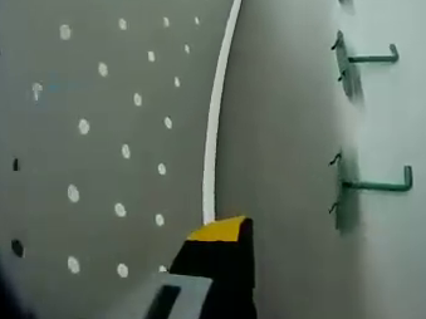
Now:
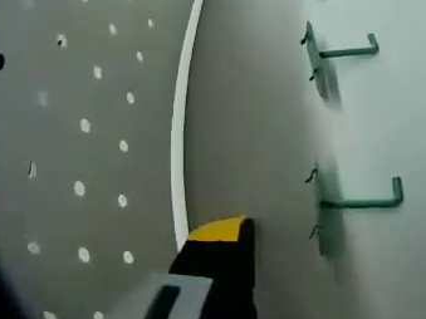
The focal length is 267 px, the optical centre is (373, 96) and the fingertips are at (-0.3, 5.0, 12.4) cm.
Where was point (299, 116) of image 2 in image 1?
[326, 112]
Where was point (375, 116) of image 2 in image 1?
[392, 114]
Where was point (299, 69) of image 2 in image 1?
[328, 72]
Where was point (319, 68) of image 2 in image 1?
[347, 71]
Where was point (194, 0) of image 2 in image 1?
[231, 7]
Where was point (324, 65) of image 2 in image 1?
[351, 69]
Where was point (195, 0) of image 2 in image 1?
[232, 7]
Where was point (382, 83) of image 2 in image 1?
[401, 87]
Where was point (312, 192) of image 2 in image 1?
[334, 174]
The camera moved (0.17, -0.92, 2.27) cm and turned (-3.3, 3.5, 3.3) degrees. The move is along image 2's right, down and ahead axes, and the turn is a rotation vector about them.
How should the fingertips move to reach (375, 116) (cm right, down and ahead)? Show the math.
In image 1: (392, 114)
Lens distortion: small
Corrected for the turn = (392, 114) rotated by (3.3, -3.5, -3.3) degrees = (376, 98)
Disparity in y = 98 - 116 = -18 px
Pixels from centre = 98 - 96 = 2 px
Depth = (focal length * move down - pixels from centre * move ahead) / disparity = (267 * (-0.92) - 2 * 2.27) / (-18) = (-245.64 - 4.54) / (-18) = -250.18 / (-18) = 13.9 cm
Right of the camera = (x - centre x) * depth / focal length = (375 - 373) * 13.9 / 267 = 0.1 cm
Down from the camera = (y - centre y) * depth / focal length = (116 - 96) * 13.9 / 267 = 1.0 cm
From the fingertips = (right, down, depth) - fingertips = (0.1, 1.0, 13.9) - (-0.3, 5.0, 12.4) = (0.4, -4.0, 1.5) cm
Between the fingers? no
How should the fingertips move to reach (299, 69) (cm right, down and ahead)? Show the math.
In image 1: (328, 72)
Lens distortion: too large to triangulate
Depth ≈ 15.6 cm
Right of the camera = (x - centre x) * depth / focal length = (299 - 373) * 15.6 / 267 = -4.3 cm
Down from the camera = (y - centre y) * depth / focal length = (69 - 96) * 15.6 / 267 = -1.6 cm
From the fingertips = (right, down, depth) - fingertips = (-4.3, -1.6, 15.6) - (-0.3, 5.0, 12.4) = (-4.0, -6.6, 3.2) cm
Between the fingers? no
